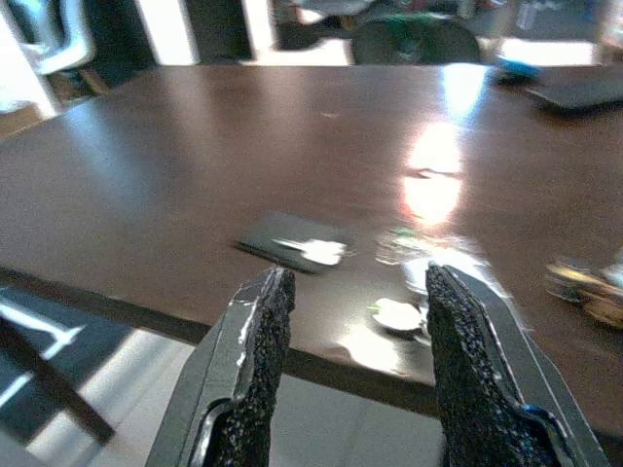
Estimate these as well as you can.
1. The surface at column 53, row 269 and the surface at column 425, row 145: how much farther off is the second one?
0.122 meters
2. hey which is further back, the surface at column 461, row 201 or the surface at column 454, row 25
the surface at column 454, row 25
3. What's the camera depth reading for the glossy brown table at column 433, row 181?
0.434 meters
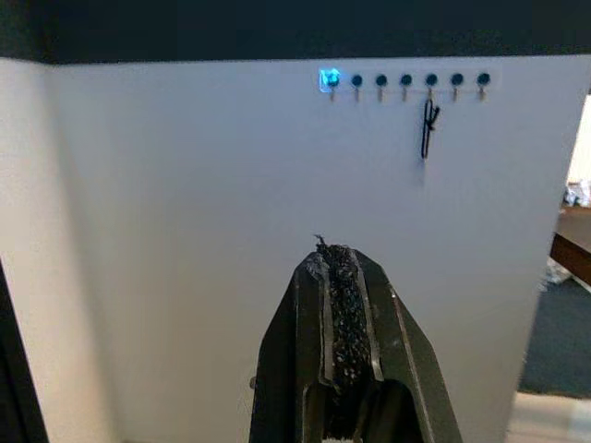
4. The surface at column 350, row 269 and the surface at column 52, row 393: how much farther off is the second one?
0.674 meters
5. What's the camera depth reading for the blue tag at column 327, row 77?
0.597 meters
